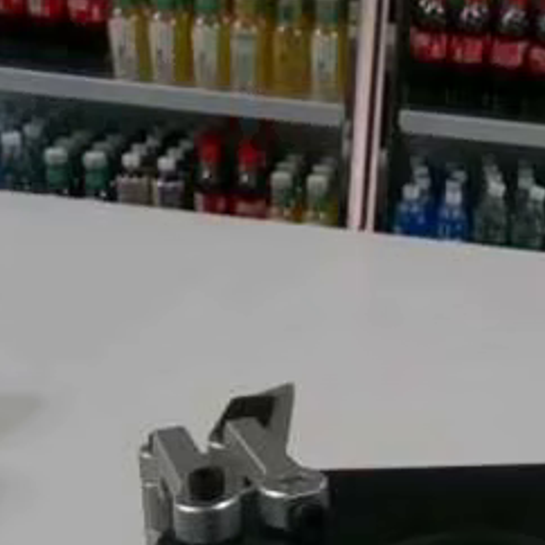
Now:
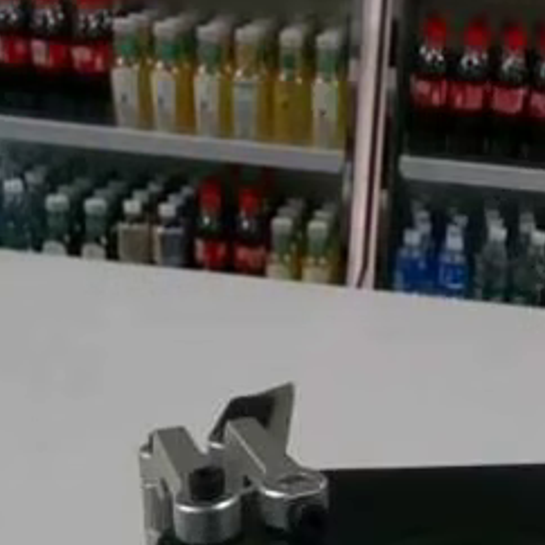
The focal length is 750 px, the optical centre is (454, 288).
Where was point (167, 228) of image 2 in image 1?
[167, 182]
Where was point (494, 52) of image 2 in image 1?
[494, 5]
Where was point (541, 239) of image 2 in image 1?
[540, 195]
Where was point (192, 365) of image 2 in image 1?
[202, 304]
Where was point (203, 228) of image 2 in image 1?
[203, 182]
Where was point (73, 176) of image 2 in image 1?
[71, 130]
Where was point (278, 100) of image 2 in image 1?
[276, 52]
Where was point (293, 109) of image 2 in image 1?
[292, 61]
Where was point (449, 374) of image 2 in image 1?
[451, 315]
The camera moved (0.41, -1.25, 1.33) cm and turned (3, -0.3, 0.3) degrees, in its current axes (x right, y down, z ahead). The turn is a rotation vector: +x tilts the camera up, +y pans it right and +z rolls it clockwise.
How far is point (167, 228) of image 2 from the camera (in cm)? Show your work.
In image 1: (167, 182)
Lens distortion: small
Corrected for the turn = (167, 182) rotated by (-3, 0.3, -0.3) degrees = (173, 223)
Shift in x = 173 - 167 = 6 px, too small to triangulate
Estimated depth ~ 141.0 cm
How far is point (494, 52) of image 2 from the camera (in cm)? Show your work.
In image 1: (494, 5)
Lens distortion: small
Corrected for the turn = (494, 5) rotated by (-3, 0.3, -0.3) degrees = (496, 49)
Shift in y = 49 - 52 = -3 px, too small to triangulate
Estimated depth ~ 135.7 cm
